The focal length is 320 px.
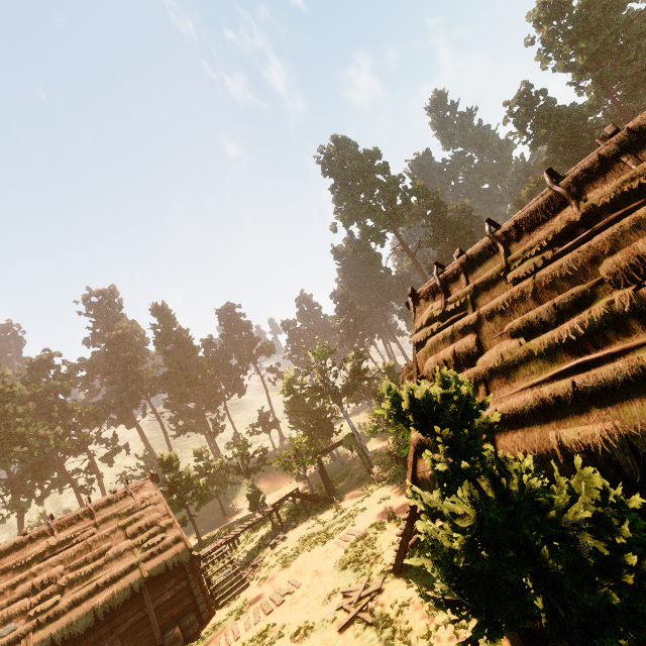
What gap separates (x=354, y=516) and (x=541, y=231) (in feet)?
57.9

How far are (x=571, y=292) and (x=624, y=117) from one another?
61788mm

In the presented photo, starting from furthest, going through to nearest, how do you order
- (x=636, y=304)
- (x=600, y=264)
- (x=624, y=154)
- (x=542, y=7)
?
(x=542, y=7) > (x=624, y=154) > (x=600, y=264) > (x=636, y=304)

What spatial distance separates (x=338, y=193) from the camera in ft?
221

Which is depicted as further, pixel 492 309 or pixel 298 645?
pixel 298 645

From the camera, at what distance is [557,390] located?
17.7ft

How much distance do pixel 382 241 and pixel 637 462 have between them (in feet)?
184

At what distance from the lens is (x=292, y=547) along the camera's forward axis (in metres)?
19.0

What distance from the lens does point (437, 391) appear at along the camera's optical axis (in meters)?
3.76

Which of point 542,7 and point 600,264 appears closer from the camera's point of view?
point 600,264

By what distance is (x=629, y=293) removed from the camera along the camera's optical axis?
5.13 metres

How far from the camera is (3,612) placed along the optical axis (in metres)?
13.5

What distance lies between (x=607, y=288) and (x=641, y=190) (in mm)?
2070

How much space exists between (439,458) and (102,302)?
74.9m

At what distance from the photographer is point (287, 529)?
71.4 ft

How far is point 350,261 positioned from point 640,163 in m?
69.2

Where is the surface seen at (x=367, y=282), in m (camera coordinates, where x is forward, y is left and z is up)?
(74.25, -10.33, 9.40)

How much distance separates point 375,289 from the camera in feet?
230

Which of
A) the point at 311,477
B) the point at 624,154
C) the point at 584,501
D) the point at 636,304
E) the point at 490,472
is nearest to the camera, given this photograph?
the point at 584,501

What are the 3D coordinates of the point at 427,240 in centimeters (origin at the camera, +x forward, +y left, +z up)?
(6072, -1964, 1546)

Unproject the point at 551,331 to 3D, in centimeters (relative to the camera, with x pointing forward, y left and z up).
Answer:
(614, -435, -16)

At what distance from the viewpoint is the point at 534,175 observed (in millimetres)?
73250

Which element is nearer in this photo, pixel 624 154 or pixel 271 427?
pixel 624 154
